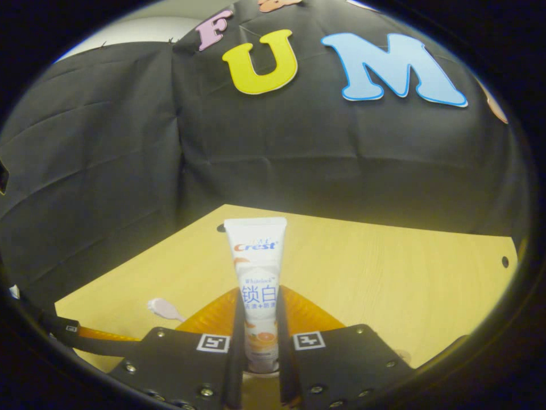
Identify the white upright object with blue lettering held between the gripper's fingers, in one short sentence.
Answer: It is a tube of Crest toothpaste.
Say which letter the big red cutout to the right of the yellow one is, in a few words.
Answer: It's light blue, not red: an M.
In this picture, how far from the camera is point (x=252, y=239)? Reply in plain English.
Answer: From the viewpoint of this photo, point (x=252, y=239) is 12.3cm away.
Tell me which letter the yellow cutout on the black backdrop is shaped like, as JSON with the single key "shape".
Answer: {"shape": "U"}
